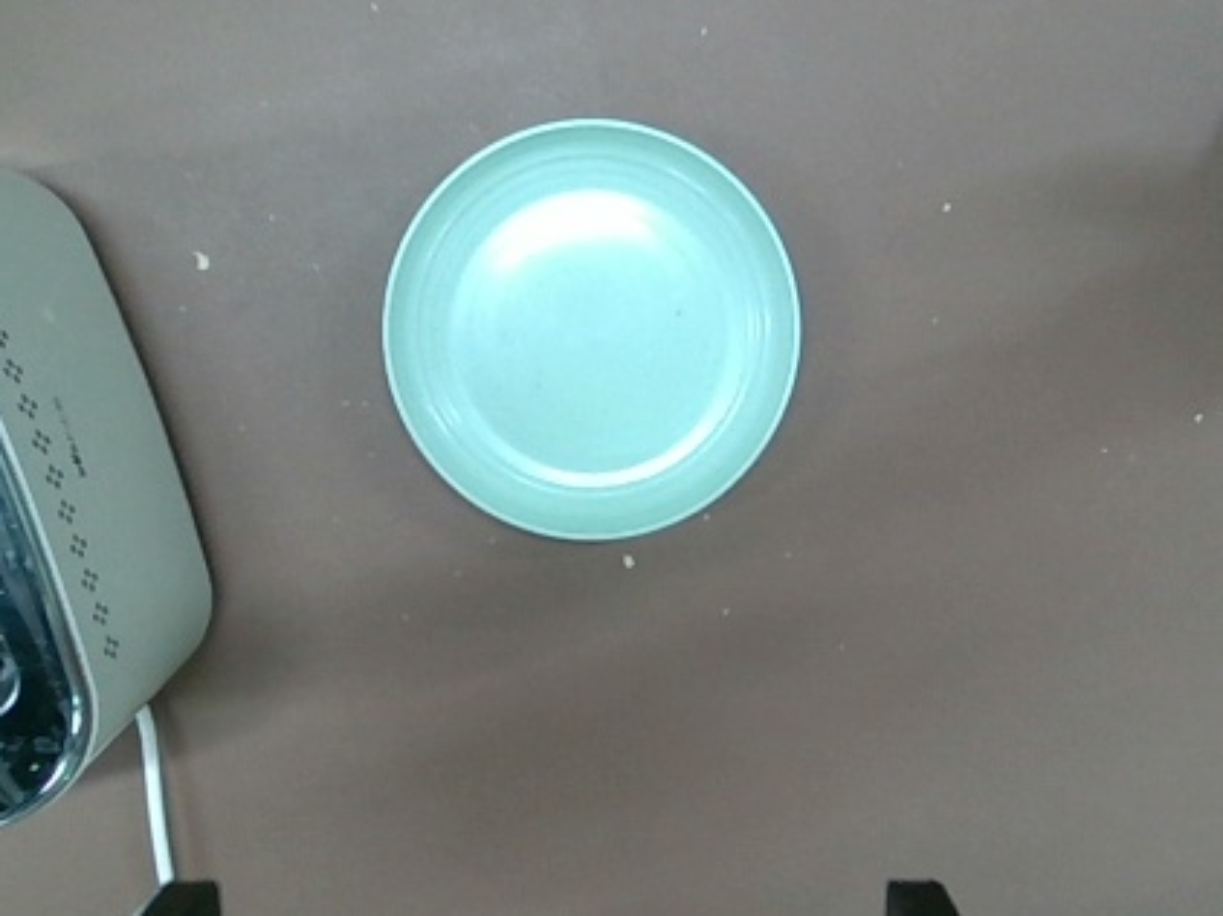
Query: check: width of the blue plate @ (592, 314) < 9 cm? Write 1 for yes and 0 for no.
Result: 0
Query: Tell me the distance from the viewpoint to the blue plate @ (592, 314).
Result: approx. 54.8 cm
